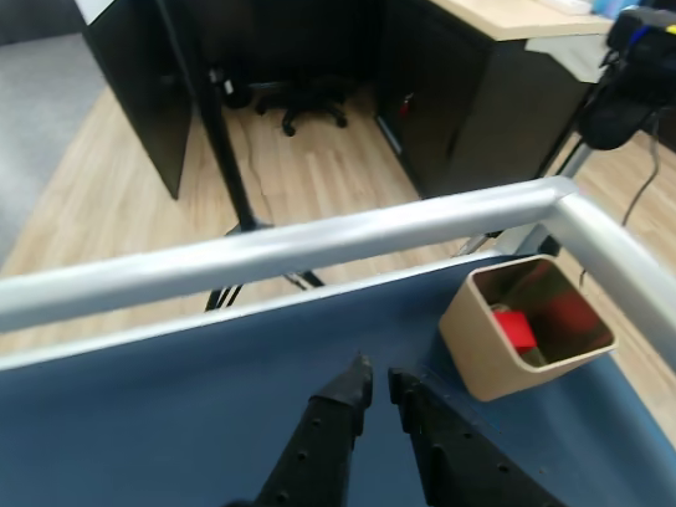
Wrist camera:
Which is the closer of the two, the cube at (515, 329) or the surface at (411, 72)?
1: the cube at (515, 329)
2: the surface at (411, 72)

1

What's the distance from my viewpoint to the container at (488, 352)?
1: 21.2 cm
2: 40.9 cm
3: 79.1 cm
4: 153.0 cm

1

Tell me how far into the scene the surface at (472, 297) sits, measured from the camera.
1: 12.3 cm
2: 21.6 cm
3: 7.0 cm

2

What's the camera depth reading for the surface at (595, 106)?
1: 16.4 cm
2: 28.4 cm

2

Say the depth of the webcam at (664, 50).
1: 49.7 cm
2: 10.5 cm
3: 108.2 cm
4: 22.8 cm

4

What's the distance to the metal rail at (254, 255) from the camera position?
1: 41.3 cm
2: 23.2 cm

2

